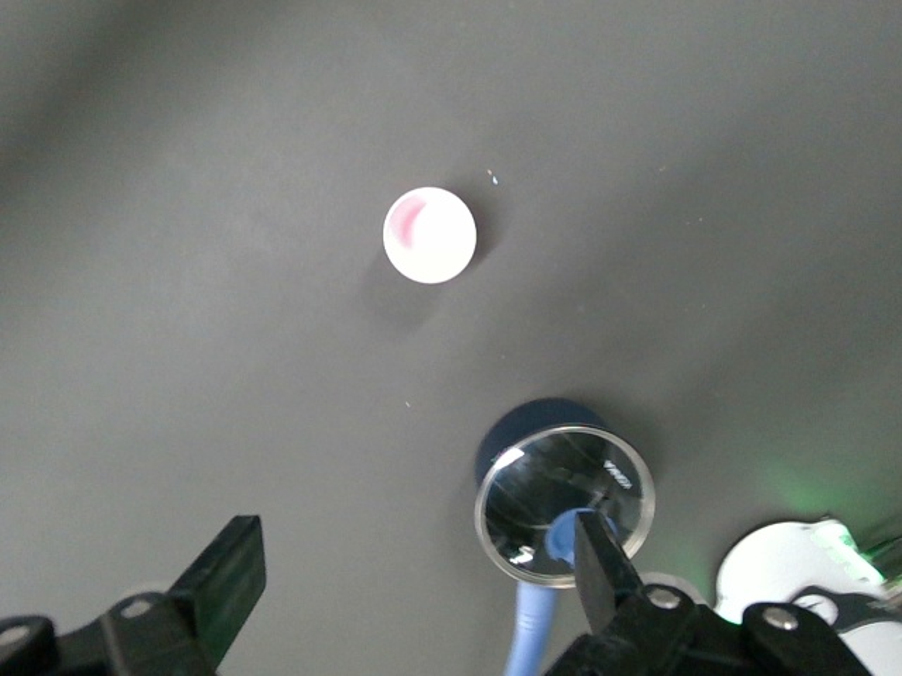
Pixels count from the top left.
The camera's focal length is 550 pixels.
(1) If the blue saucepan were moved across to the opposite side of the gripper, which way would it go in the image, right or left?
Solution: left
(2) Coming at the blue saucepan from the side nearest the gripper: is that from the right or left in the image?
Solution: left
